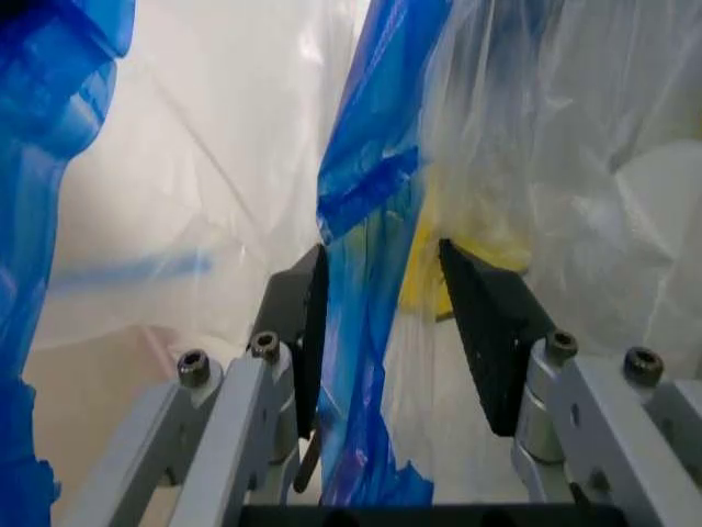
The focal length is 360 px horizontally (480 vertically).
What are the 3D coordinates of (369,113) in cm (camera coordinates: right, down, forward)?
(0.7, -3.6, 11.2)

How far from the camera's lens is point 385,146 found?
115mm

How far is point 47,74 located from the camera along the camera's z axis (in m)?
0.092

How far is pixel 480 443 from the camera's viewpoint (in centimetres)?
21.8

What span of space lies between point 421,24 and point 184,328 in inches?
9.38

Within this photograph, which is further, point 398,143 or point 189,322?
point 189,322

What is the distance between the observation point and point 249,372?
0.248 ft

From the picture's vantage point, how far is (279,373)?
0.083m

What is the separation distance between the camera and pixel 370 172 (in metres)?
0.116

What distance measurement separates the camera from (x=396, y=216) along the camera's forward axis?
122 mm

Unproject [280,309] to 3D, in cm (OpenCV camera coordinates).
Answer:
(-1.8, 0.9, 10.0)

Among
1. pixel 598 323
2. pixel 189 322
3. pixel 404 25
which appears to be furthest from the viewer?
pixel 189 322

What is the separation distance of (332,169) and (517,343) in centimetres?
6.7

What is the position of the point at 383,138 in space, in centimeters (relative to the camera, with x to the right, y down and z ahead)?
(1.2, -3.0, 11.4)

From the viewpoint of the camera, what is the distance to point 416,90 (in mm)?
112

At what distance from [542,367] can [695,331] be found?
9.5cm

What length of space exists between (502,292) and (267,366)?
2.70 inches

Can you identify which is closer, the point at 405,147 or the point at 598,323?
the point at 405,147

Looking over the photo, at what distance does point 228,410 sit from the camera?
0.229ft

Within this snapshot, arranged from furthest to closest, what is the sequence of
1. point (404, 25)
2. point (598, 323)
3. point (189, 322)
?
point (189, 322), point (598, 323), point (404, 25)

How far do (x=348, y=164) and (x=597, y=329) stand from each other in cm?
12.3

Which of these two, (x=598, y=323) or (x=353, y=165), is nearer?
(x=353, y=165)

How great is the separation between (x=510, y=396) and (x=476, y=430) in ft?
0.450
